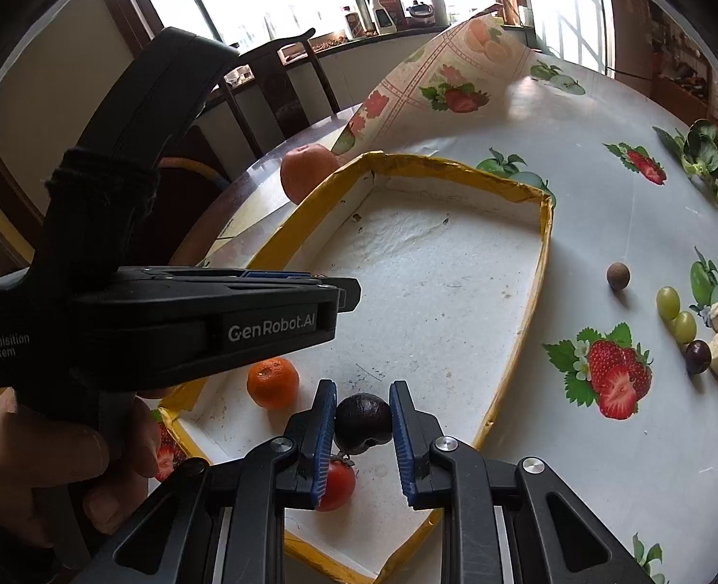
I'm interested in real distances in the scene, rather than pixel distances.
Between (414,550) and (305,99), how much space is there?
130.1cm

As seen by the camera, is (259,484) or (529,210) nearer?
(259,484)

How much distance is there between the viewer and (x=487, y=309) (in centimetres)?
19.0

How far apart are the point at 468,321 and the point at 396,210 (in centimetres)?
13.2

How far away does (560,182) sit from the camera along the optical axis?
0.741 ft

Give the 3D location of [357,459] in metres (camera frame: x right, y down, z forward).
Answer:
(-0.001, 0.099, 0.154)

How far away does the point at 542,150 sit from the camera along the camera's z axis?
24.7 cm

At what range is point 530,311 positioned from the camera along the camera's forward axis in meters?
0.139

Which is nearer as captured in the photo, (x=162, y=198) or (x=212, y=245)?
(x=212, y=245)

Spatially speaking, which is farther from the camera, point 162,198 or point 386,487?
point 162,198

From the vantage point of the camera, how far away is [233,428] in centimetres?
18.5

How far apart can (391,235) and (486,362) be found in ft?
0.451

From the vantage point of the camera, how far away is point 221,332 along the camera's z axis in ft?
0.210

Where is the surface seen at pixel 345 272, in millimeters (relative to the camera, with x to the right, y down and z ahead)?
(-11, -16, 245)

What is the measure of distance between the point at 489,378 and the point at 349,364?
0.094 metres

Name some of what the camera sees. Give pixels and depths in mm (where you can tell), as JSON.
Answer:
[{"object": "apple", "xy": [308, 169], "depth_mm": 289}, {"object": "yellow-rimmed white tray", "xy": [541, 252]}, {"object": "mandarin", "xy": [273, 383], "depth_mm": 169}, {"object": "cherry tomato", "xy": [336, 486], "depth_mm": 127}, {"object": "dark plum", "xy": [363, 417], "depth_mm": 108}]

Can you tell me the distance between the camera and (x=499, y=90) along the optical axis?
0.303m

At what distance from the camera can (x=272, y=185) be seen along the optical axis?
0.464 m
